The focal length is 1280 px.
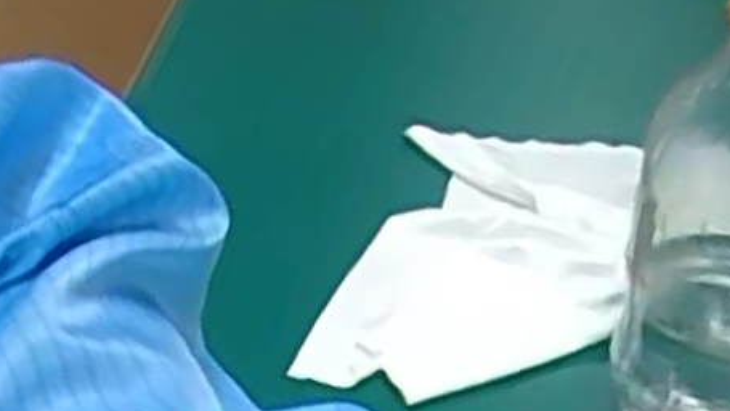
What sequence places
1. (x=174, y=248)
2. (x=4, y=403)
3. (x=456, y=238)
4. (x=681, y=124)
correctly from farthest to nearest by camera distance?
(x=456, y=238), (x=681, y=124), (x=174, y=248), (x=4, y=403)

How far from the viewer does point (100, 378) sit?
26.5 cm

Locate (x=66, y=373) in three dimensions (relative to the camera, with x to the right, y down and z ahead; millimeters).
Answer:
(-62, 35, 265)

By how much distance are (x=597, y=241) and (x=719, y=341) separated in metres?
0.082

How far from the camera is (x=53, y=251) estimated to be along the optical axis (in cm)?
29.0

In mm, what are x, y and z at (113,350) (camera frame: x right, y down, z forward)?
(-54, 31, 271)

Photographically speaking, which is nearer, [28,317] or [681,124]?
[28,317]

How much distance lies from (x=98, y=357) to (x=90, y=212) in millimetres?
43

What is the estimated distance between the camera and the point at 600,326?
1.497 ft

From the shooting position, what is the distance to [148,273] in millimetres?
310

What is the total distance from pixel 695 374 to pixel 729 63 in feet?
0.316

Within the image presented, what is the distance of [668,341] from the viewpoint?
390mm

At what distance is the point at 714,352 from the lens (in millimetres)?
389

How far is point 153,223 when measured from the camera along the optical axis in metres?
0.314

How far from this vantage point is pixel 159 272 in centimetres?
31.5

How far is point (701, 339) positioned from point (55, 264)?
204 mm

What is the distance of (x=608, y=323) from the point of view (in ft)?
1.494

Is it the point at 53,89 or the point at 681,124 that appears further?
the point at 681,124

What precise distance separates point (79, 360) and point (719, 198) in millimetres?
221

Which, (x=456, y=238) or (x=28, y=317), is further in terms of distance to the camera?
(x=456, y=238)

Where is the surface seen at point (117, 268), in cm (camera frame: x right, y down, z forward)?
(-5.8, 1.5, 29.5)

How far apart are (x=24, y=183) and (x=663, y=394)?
0.208 meters

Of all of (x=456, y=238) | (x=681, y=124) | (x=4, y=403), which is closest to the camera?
(x=4, y=403)
